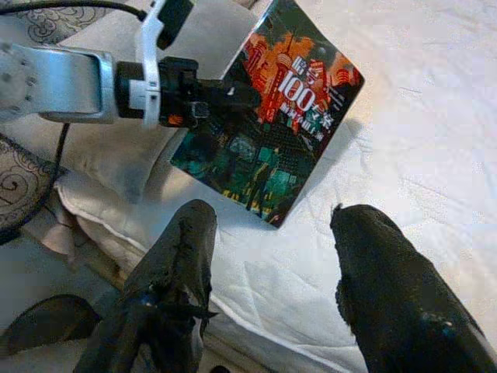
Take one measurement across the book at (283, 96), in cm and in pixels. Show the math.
True size ~ 19.9 cm
Endpoints: (224, 195), (321, 35)
Apparent size = sqrt((321 - 224)**2 + (195 - 35)**2) = 187 px
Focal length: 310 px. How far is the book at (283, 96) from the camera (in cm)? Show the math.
Depth = focal length * true size / apparent size = 310 * 19.9 / 187 = 33.0 cm
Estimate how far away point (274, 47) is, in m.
0.308
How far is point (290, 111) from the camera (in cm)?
32.9
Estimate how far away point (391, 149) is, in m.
0.374
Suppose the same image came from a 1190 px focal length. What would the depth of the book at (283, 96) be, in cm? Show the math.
Depth = focal length * true size / apparent size = 1190 * 19.9 / 187 = 126.6 cm
